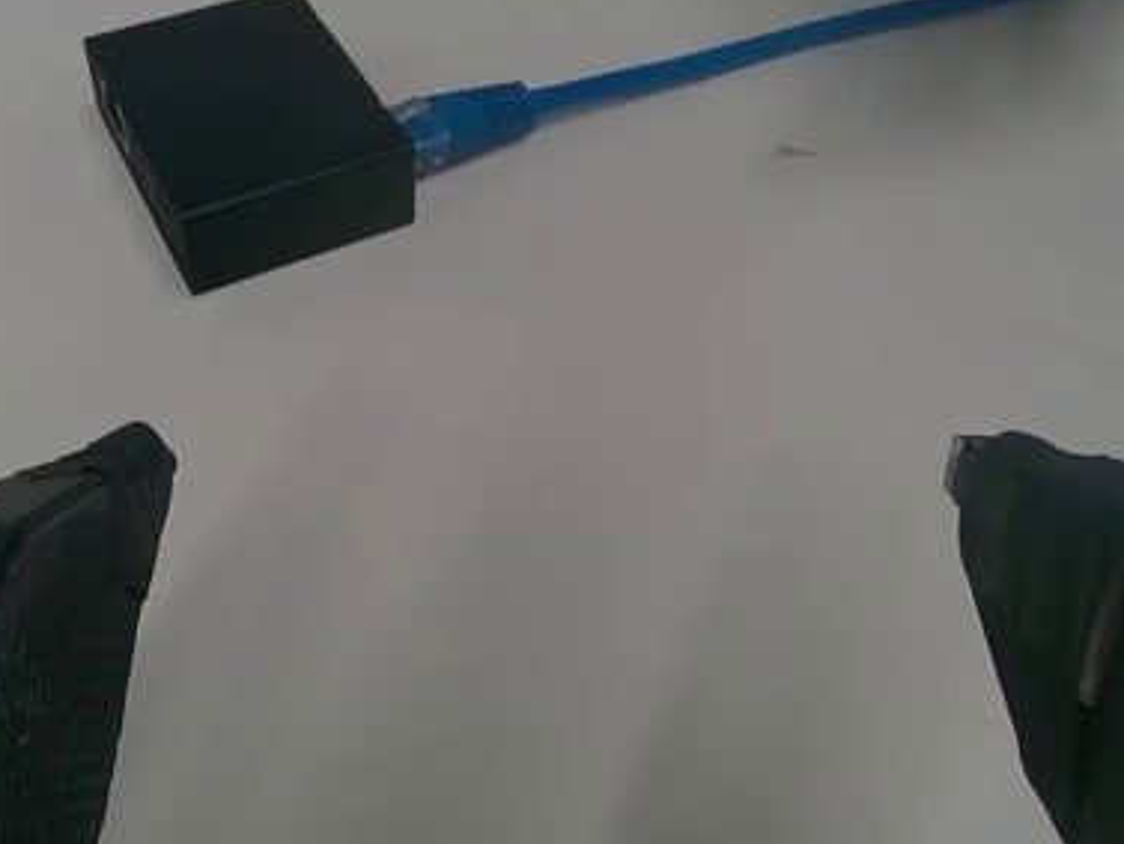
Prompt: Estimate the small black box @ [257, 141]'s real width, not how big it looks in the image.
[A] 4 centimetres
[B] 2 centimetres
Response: A

